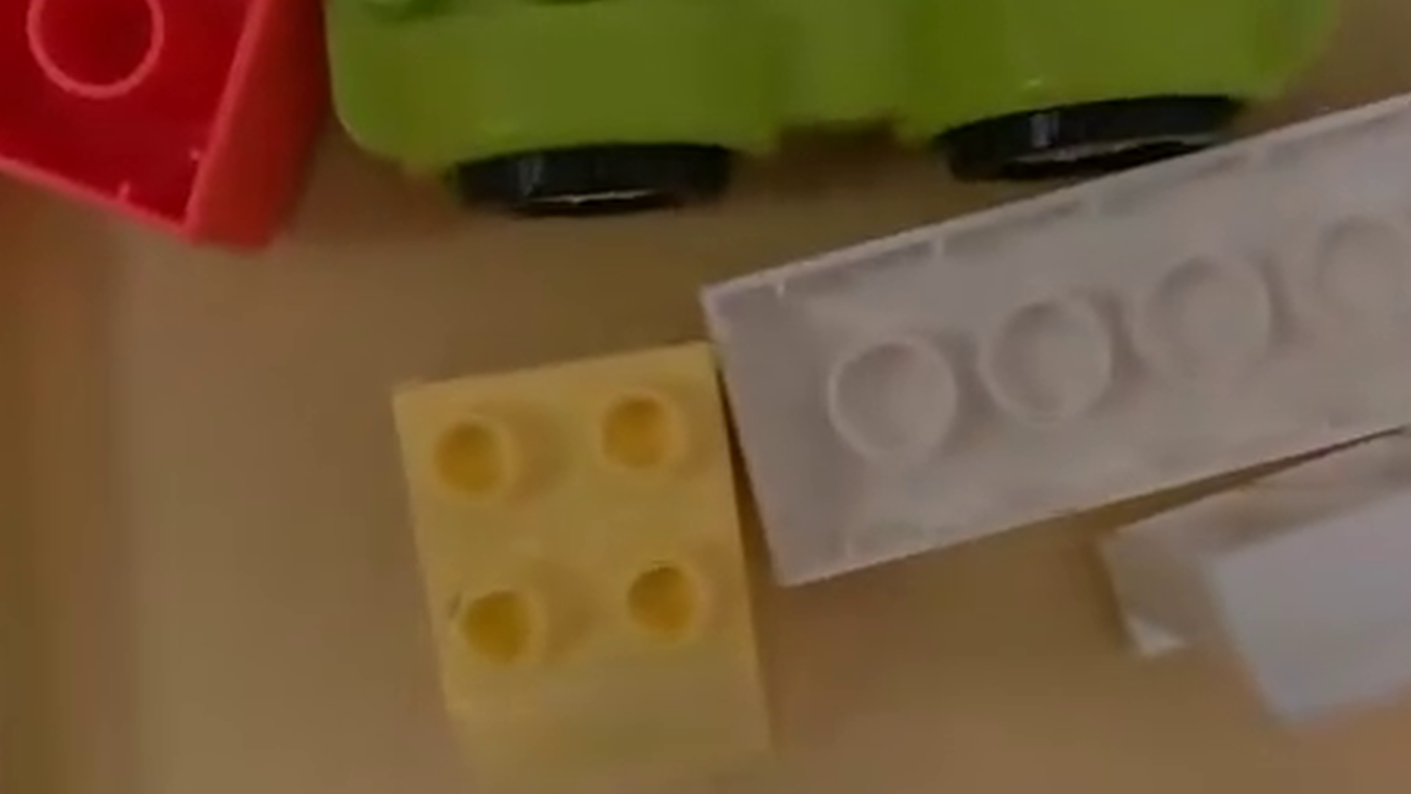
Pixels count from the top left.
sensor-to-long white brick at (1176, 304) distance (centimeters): 12.6
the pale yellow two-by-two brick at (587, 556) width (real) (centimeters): 3.2
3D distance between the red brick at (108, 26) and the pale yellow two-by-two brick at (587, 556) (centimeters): 7.3
